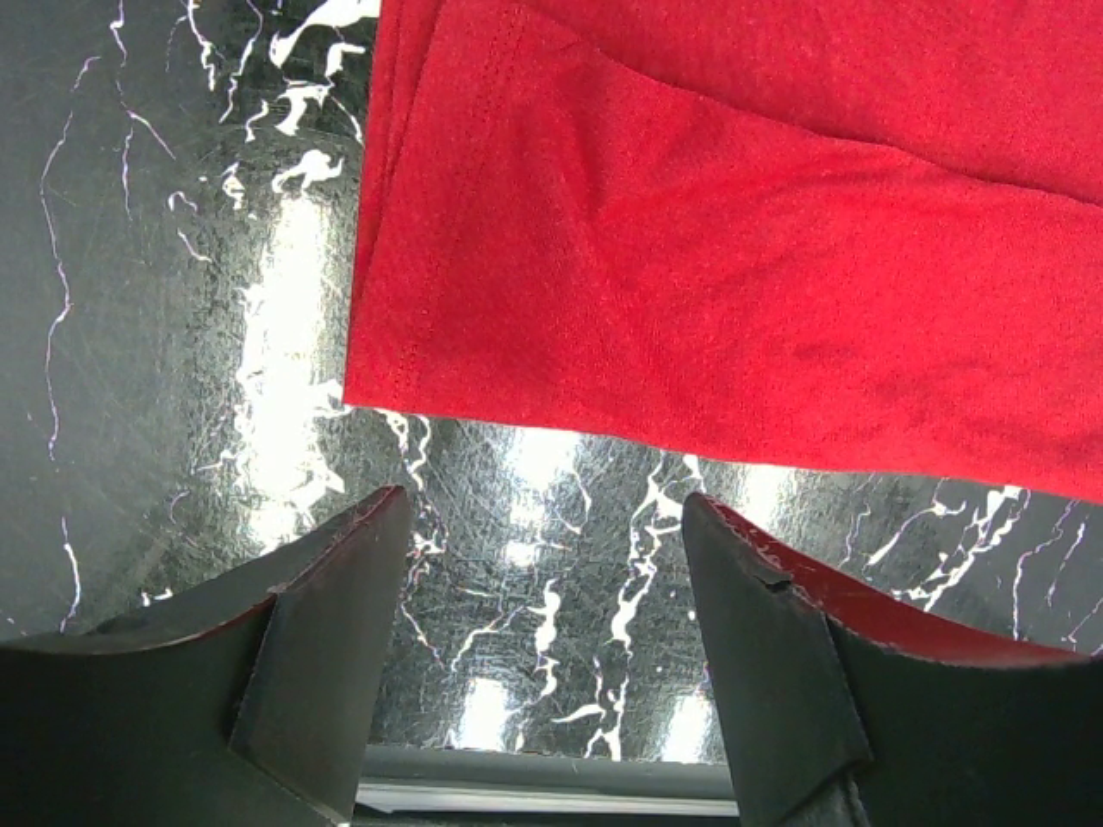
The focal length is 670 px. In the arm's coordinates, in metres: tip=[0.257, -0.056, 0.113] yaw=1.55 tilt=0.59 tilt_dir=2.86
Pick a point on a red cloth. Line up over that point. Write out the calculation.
Red cloth: at (783, 231)
Going straight down, the gripper lands at: (502, 395)
Error right in the image: about 0.101 m
Error up in the image: about 0.057 m
Image right, in the arm's axes = (cos(yaw), sin(yaw)) = (cos(1.55), sin(1.55)) = (0.021, 1.000)
Image up, in the arm's axes = (-sin(yaw), cos(yaw)) = (-1.000, 0.021)
Move = error right * image right + error up * image up = 0.101 * (0.021, 1.000) + 0.057 * (-1.000, 0.021) = (-0.055, 0.102) m
New position = tip + move = (0.257, -0.056) + (-0.055, 0.102) = (0.202, 0.046) m
Length of the move = sqrt((-0.055)^2 + 0.102^2) = 0.116 m
Lined up before moving (within 0.02 m)? 0.116 >= 0.02, so no
